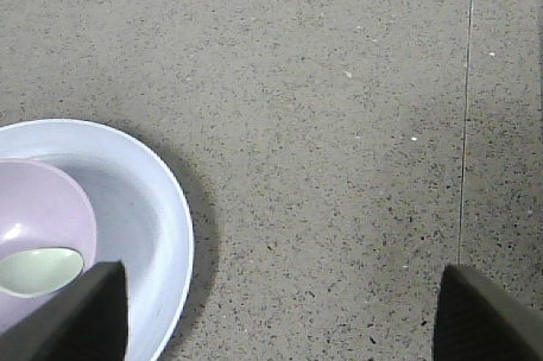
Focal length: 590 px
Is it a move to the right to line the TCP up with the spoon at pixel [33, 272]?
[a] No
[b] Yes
[a] No
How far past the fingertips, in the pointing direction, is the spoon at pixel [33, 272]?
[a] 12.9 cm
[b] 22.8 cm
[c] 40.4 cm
[b] 22.8 cm
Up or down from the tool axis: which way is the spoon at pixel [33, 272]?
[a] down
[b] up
[a] down
